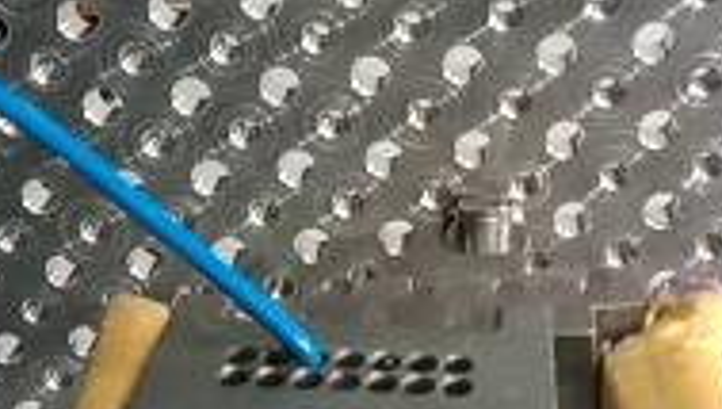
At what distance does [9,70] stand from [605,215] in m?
0.137

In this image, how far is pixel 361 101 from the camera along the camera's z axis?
0.251 meters

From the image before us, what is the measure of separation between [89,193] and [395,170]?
0.233 feet

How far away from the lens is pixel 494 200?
26.0 cm

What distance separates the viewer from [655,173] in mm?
256

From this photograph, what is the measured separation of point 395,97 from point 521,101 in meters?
0.028

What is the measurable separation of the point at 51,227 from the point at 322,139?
0.069 meters

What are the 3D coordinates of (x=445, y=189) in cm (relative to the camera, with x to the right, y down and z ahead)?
(1.9, -0.3, 26.1)

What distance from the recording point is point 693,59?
24.3 centimetres

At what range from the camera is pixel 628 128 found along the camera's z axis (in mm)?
251

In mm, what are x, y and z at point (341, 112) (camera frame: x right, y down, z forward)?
(-4, -20, 253)

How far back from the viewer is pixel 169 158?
261mm

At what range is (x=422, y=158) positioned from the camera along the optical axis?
257 mm

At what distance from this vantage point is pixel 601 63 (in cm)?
24.4

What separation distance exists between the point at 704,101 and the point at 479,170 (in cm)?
5.1

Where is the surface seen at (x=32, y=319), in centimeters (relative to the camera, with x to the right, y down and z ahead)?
(-8.0, 2.8, 28.4)

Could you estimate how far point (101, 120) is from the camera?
258 mm

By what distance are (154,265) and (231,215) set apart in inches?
0.94
